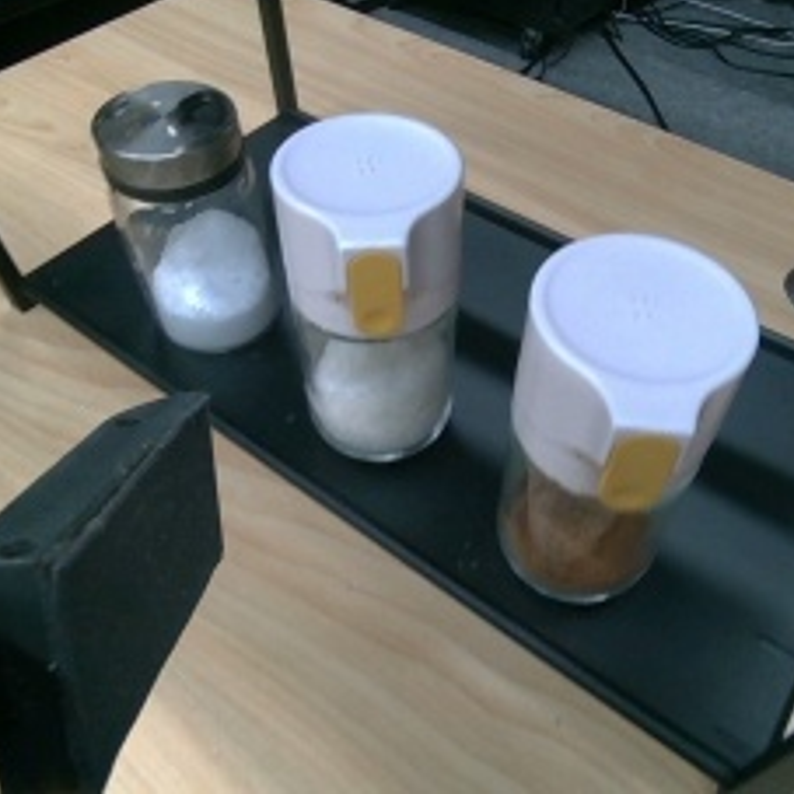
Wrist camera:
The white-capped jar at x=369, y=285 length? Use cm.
I make the white-capped jar at x=369, y=285 about 13.0 cm.

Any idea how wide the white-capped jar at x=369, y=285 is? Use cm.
Probably around 5.6 cm.

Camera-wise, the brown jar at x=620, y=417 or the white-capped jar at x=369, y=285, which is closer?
The brown jar is closer to the camera.

